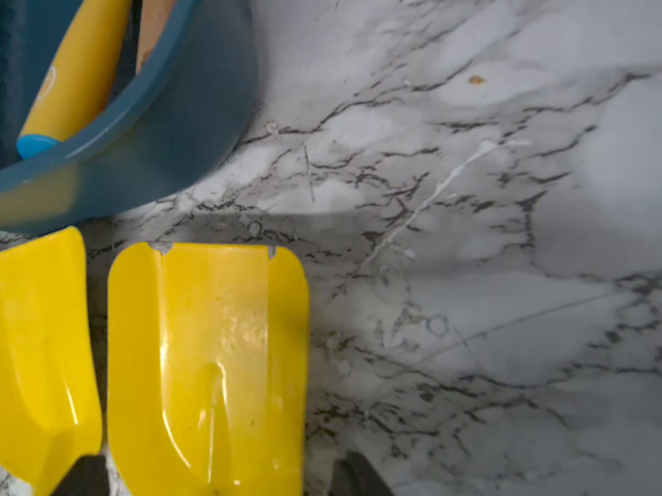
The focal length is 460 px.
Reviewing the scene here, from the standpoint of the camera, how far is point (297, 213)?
0.524 ft

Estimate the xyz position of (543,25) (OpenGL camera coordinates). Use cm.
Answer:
(6.0, 6.2, -15.3)

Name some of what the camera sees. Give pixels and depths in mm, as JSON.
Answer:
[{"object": "yellow shovel", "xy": [211, 352], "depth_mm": 137}]

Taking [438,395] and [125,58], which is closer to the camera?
[438,395]

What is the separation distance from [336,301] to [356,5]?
10.1 cm

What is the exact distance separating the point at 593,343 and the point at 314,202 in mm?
81

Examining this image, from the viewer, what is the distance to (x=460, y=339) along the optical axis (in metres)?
0.140

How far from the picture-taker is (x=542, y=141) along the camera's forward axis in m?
0.146

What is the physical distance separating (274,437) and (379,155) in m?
0.088

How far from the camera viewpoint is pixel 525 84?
150 millimetres

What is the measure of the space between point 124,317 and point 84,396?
1.57 inches

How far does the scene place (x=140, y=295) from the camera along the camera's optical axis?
0.141 m

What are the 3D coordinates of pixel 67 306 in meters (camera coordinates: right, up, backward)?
(-0.099, -0.021, -0.155)

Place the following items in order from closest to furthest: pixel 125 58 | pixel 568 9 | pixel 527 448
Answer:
pixel 527 448
pixel 568 9
pixel 125 58

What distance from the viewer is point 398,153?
0.155 m

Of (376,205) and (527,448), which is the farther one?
(376,205)

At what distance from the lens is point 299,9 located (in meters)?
0.177

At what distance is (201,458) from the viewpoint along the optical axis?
0.138 meters
